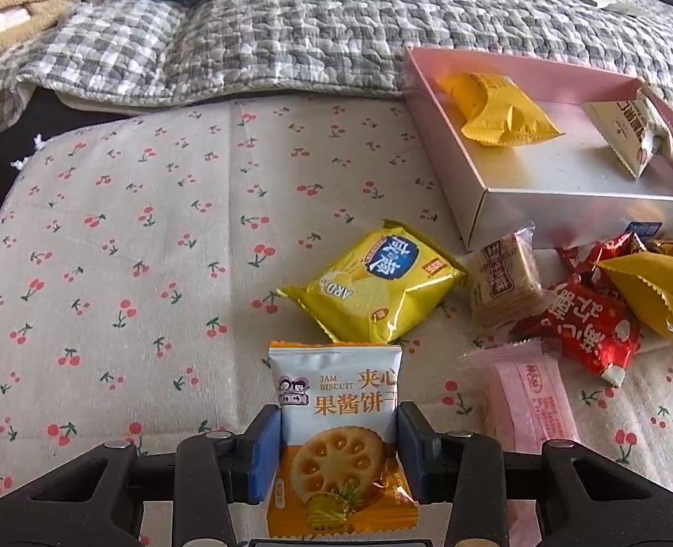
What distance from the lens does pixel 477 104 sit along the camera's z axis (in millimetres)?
306

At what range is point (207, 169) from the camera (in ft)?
1.06

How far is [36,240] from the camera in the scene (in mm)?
281

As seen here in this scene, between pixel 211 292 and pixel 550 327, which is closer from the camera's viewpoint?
pixel 550 327

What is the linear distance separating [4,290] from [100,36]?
0.29 meters

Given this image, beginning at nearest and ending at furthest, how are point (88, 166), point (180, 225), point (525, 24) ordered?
1. point (180, 225)
2. point (88, 166)
3. point (525, 24)

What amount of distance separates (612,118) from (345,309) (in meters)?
0.29

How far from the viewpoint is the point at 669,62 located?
1.323 feet

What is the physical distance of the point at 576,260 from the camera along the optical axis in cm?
24.2

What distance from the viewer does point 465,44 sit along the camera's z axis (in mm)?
394

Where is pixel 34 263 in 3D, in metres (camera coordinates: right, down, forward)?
(-0.203, -0.010, 0.266)

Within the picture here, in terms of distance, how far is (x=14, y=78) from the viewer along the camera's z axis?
335mm

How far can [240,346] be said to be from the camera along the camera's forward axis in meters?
0.23

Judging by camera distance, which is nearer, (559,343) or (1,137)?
(559,343)

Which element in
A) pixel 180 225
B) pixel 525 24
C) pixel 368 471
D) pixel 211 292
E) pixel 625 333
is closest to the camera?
pixel 368 471

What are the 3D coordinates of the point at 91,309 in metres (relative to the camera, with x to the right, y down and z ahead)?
(-0.141, 0.019, 0.242)

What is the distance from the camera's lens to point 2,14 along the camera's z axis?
16.27 inches

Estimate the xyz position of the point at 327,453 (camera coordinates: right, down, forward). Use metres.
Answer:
(-0.003, 0.056, 0.139)

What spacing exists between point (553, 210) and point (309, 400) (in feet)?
0.59

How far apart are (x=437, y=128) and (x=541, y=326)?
152mm

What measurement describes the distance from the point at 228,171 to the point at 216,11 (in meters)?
0.28

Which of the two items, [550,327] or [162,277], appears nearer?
[550,327]

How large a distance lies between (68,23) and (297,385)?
48.2 centimetres
